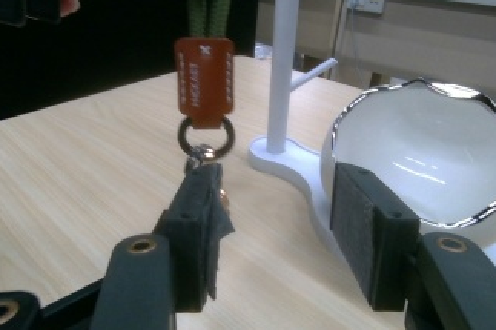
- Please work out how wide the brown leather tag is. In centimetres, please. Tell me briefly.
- About 2.4 cm.
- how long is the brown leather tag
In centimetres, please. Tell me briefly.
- Around 3.7 cm long.
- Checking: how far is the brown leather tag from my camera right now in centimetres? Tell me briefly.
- Around 13.9 cm.
